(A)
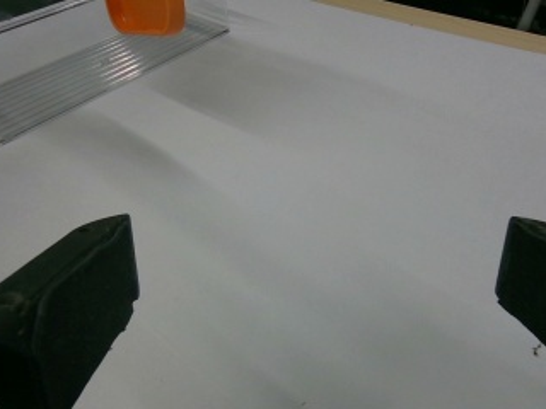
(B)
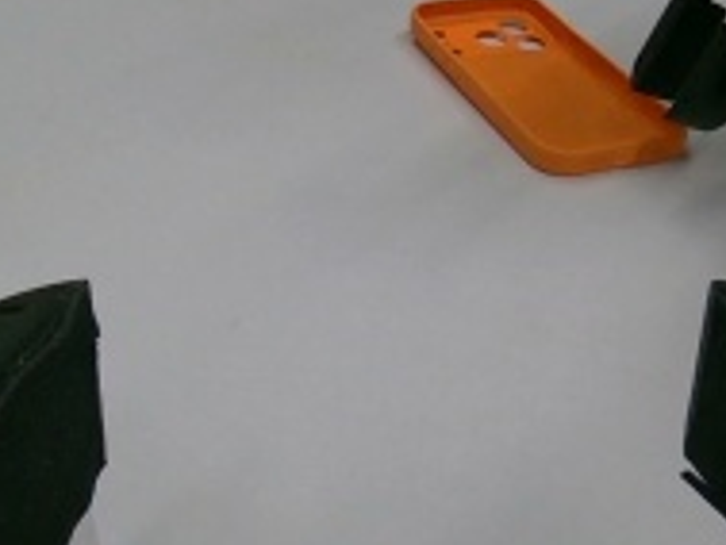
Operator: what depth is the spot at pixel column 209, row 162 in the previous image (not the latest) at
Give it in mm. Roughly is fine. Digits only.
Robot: 256
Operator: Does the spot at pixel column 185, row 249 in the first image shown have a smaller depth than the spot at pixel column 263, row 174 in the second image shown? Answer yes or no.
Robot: Yes.
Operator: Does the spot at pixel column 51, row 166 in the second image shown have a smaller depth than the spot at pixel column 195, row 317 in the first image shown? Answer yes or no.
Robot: No.
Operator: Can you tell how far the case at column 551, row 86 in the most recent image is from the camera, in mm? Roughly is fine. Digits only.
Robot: 412
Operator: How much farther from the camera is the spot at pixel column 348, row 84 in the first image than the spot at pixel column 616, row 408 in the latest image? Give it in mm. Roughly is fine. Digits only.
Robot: 62
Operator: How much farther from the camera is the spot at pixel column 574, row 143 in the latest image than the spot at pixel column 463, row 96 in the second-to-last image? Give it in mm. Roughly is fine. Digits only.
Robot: 81
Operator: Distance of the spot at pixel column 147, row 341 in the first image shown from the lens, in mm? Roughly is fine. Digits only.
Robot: 175
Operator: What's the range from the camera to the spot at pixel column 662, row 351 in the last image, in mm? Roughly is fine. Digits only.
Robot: 272
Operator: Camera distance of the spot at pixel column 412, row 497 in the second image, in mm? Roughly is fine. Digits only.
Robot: 220
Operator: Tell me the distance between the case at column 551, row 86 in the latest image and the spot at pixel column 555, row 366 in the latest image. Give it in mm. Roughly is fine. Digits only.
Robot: 193
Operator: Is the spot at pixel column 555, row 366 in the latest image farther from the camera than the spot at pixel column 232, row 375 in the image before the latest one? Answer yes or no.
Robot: Yes.
